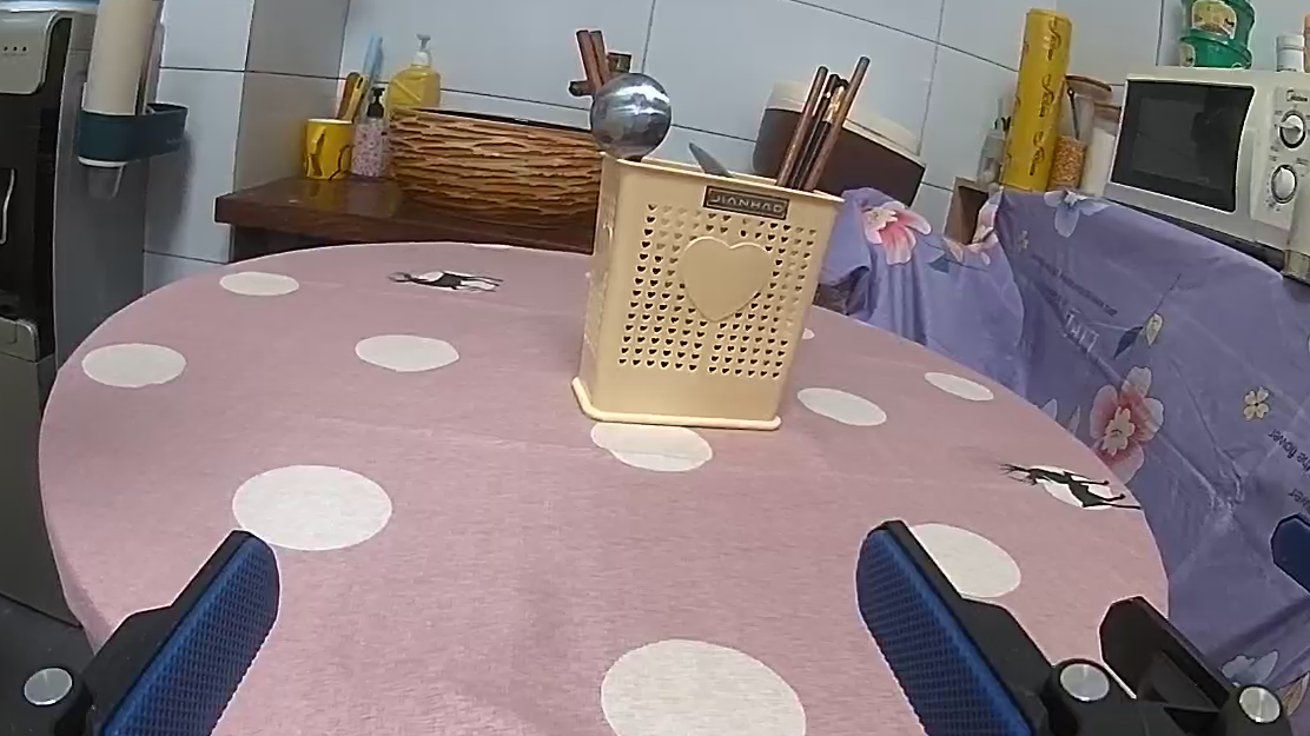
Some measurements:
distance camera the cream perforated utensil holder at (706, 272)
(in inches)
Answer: Maybe 16.3 in.
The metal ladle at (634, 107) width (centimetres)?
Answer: Approximately 4.6 cm.
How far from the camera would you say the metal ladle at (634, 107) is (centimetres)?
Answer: 39.4 cm or so.
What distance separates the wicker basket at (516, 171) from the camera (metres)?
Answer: 0.959 m from the camera.
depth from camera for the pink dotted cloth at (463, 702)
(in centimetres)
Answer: Somewhere near 19.5 cm.
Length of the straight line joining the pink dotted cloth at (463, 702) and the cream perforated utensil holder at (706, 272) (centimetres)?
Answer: Estimated: 28.5 cm.
